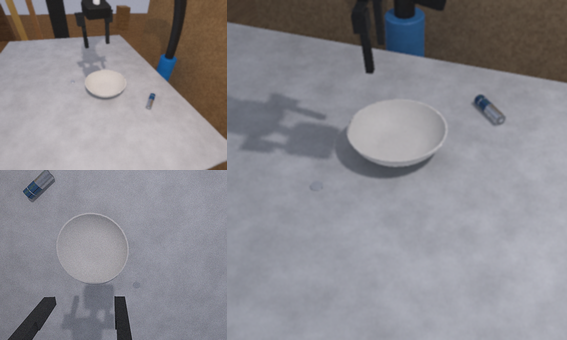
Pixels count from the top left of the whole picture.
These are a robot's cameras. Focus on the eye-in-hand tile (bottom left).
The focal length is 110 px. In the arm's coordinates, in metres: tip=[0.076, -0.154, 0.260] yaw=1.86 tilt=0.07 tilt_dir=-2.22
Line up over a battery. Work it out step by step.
Battery: pixel (38, 184)
Going straight down, the gripper lands at: (103, 256)
Error right in the picture ≈ -0.131 m
Error up in the picture ≈ 0.160 m
Picture right, in the arm's axes = (cos(yaw), sin(yaw)) = (cos(1.86), sin(1.86)) = (-0.285, 0.958)
Picture up, in the arm's axes = (-sin(yaw), cos(yaw)) = (-0.958, -0.285)
Move = error right · picture right + error up · picture up = -0.131 · (-0.285, 0.958) + 0.160 · (-0.958, -0.285) = (-0.116, -0.171) m
Target = tip + move = (0.076, -0.154) + (-0.116, -0.171) = (-0.040, -0.325) m
Distance to move = √((-0.116)² + (-0.171)²) = 0.207 m
Lined up before the move (within 0.02 m)? 0.207 ≥ 0.02, so no
